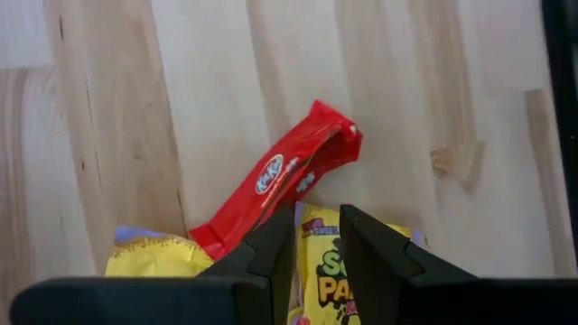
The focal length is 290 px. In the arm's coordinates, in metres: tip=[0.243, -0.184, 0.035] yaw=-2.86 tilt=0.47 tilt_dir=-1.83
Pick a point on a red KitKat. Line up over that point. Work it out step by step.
Red KitKat: pixel (284, 176)
Going straight down, the gripper lands at: (298, 209)
Error right in the image ≈ -0.009 m
Error up in the image ≈ 0.015 m
Image right, in the arm's axes = (cos(yaw), sin(yaw)) = (cos(-2.86), sin(-2.86)) = (-0.961, -0.278)
Image up, in the arm's axes = (-sin(yaw), cos(yaw)) = (0.278, -0.961)
Move = error right · image right + error up · image up = -0.009 · (-0.961, -0.278) + 0.015 · (0.278, -0.961) = (0.013, -0.012) m
New position = tip + move = (0.243, -0.184) + (0.013, -0.012) = (0.256, -0.196) m
Distance to move = √(0.013² + (-0.012)²) = 0.018 m
Lined up already (within 0.02 m)? 0.018 < 0.02, so yes
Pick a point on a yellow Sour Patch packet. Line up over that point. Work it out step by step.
Yellow Sour Patch packet: pixel (318, 270)
Going straight down, the gripper lands at: (298, 209)
Error right in the image ≈ 0.009 m
Error up in the image ≈ -0.028 m
Image right, in the arm's axes = (cos(yaw), sin(yaw)) = (cos(-2.86), sin(-2.86)) = (-0.961, -0.278)
Image up, in the arm's axes = (-sin(yaw), cos(yaw)) = (0.278, -0.961)
Move = error right · image right + error up · image up = 0.009 · (-0.961, -0.278) + (-0.028) · (0.278, -0.961) = (-0.016, 0.024) m
New position = tip + move = (0.243, -0.184) + (-0.016, 0.024) = (0.227, -0.160) m
Distance to move = √((-0.016)² + 0.024²) = 0.029 m
Lined up already (within 0.02 m)? 0.029 ≥ 0.02, so no
